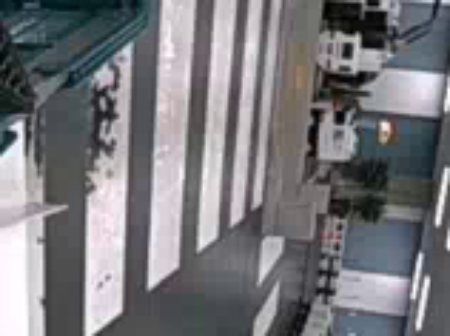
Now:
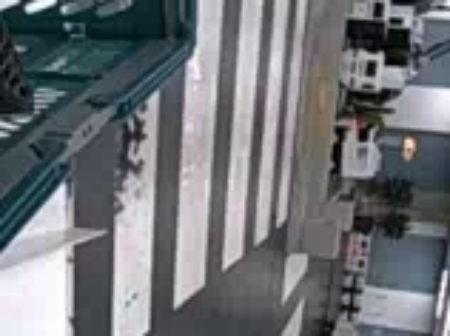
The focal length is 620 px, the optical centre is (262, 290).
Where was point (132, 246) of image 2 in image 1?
[104, 227]
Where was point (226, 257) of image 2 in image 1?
[201, 239]
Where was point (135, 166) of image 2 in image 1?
[107, 146]
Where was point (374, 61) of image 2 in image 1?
[351, 43]
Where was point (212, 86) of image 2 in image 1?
[186, 66]
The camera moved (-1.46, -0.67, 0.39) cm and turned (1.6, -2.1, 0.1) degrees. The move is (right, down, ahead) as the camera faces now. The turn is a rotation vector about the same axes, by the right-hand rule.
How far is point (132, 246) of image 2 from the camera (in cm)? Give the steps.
Match in image 1: (104, 227)
Lens distortion: small
With the camera's turn undone = (104, 227) rotated by (-1.6, 2.1, -0.1) degrees = (128, 245)
Disparity in x = 128 - 132 = -4 px, too small to triangulate
Estimated depth ≈ 265.7 cm
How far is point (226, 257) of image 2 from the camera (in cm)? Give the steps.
Match in image 1: (201, 239)
Lens distortion: small
With the camera's turn undone = (201, 239) rotated by (-1.6, 2.1, -0.1) degrees = (224, 257)
Disparity in x = 224 - 226 = -2 px, too small to triangulate
Estimated depth ≈ 425.3 cm
